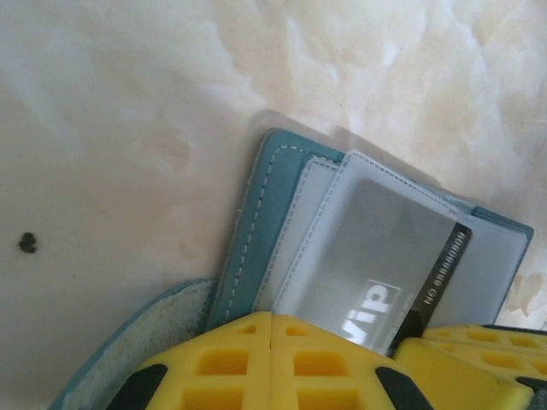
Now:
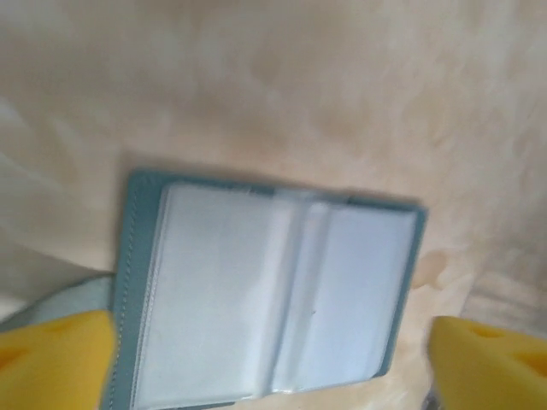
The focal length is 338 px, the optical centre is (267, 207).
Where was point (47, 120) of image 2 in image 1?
[280, 15]
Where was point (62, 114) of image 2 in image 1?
[297, 14]
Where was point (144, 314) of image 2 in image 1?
[312, 301]
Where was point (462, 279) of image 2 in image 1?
[544, 308]
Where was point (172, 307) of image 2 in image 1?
[339, 295]
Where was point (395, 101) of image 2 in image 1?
out of view
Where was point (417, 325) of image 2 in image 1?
hidden
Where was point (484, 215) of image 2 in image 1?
out of view
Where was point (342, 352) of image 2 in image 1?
hidden
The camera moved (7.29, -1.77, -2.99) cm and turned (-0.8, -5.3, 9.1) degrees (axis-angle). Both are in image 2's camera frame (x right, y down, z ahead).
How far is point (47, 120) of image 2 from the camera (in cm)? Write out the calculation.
Match in image 1: (280, 15)
Lens distortion: small
With the camera's turn undone = (280, 15) rotated by (0.8, 5.3, -9.1) degrees = (280, 6)
Disparity in x = 280 − 47 = 233 px
Pixels from centre = 280 − 267 = 13 px
Depth = (focal length × move right − pixels from centre × move ahead) / disparity = (338 × 7.29 − 13 × (-2.99)) / 233 = (2464.02 − (-38.87)) / 233 = 2502.89 / 233 = 10.7 cm
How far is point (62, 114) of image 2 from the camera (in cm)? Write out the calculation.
Match in image 1: (297, 14)
Lens distortion: small
With the camera's turn undone = (297, 14) rotated by (0.8, 5.3, -9.1) degrees = (297, 1)
Disparity in x = 297 − 62 = 235 px
Pixels from centre = 297 − 267 = 30 px
Depth = (focal length × move right − pixels from centre × move ahead) / disparity = (338 × 7.29 − 30 × (-2.99)) / 235 = (2464.02 − (-89.7)) / 235 = 2553.72 / 235 = 10.9 cm
